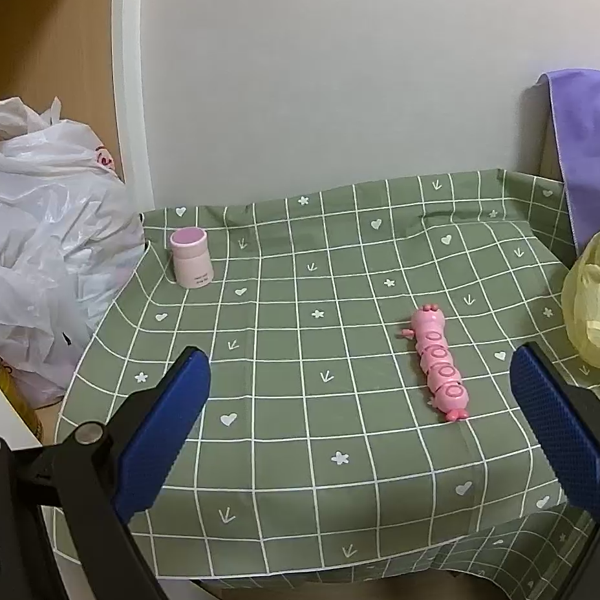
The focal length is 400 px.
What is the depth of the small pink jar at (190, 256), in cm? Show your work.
Physical size: about 7.8 cm
Edge pixels: (185, 227), (196, 288)
Apparent size = sqrt((196 - 185)^2 + (288 - 227)^2) = 62 px
Depth = focal length * physical size / apparent size = 400 * 7.8 / 62 = 50.3 cm
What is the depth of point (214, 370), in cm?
36.7
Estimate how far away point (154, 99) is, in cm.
45.5
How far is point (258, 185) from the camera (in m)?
0.55
